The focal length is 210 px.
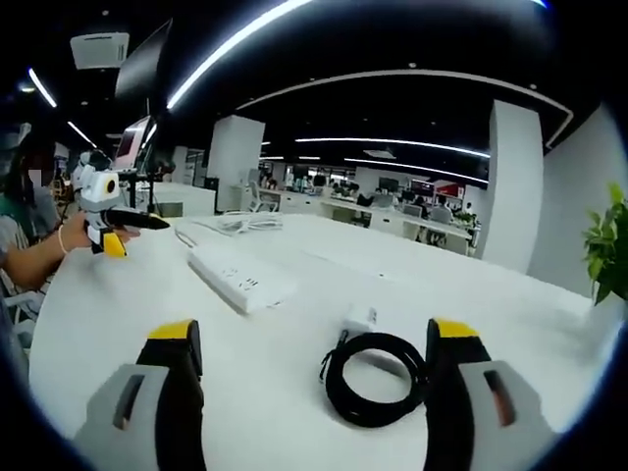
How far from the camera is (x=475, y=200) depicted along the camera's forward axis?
12.748ft

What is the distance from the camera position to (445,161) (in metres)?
4.198

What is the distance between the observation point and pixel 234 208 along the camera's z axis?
4.587 meters

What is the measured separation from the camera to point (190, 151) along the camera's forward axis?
186.93 inches

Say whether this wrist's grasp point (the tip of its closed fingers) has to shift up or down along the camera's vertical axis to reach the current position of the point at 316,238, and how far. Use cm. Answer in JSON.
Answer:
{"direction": "up", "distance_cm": 4.1}

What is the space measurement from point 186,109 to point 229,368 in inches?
229.54

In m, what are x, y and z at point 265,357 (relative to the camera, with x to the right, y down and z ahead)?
(-0.047, 0.121, 0.175)

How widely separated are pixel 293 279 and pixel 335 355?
218 mm

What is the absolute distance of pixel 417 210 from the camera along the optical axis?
3.773 metres

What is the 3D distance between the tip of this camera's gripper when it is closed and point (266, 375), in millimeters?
92

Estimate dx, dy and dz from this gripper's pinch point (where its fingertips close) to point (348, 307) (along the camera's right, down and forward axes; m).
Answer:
(0.042, 0.054, 0.165)

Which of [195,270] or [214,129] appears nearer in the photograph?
[195,270]

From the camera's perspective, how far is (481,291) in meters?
0.378

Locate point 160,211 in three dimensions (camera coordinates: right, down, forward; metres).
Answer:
(-1.569, -0.237, 1.709)

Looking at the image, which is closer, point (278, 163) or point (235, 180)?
point (235, 180)

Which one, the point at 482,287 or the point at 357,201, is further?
the point at 357,201

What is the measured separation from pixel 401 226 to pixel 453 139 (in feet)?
9.385

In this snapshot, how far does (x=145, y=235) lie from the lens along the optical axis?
1.409 feet

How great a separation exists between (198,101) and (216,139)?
4.128ft

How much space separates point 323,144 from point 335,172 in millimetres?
767

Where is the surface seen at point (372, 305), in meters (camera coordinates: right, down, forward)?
(0.094, 0.112, 0.304)

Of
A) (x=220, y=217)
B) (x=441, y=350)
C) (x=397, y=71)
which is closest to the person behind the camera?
(x=441, y=350)

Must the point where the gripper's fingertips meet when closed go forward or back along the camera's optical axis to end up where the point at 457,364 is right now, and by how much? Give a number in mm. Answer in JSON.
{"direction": "back", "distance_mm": 70}

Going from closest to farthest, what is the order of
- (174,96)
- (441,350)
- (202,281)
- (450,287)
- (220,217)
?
1. (441,350)
2. (202,281)
3. (450,287)
4. (220,217)
5. (174,96)

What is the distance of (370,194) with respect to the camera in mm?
3278

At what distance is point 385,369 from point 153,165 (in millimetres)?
1939

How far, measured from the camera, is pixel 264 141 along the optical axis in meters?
5.330
